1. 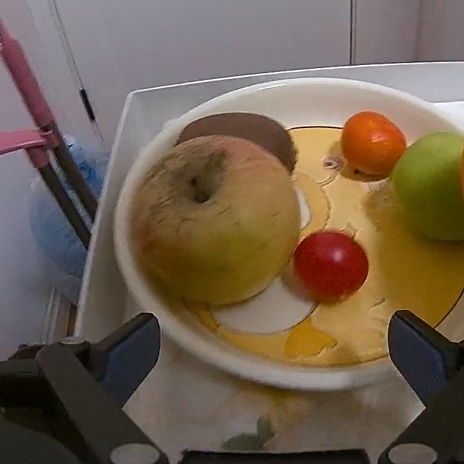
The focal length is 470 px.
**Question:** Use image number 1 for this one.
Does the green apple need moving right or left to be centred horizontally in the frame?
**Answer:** left

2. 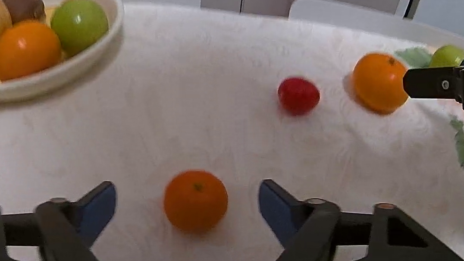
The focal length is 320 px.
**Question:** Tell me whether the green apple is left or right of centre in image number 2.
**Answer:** left

